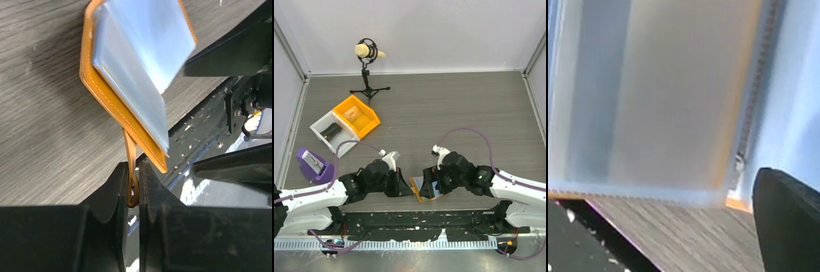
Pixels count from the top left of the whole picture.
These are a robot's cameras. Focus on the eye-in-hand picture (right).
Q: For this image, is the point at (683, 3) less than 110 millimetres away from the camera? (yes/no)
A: no
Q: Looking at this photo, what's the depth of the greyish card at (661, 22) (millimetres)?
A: 154 millimetres
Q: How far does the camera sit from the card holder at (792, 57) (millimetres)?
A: 167 millimetres
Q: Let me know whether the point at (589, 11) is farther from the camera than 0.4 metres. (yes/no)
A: no
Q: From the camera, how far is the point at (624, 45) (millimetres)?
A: 154 millimetres
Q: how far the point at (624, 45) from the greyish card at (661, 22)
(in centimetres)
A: 1.1 centimetres
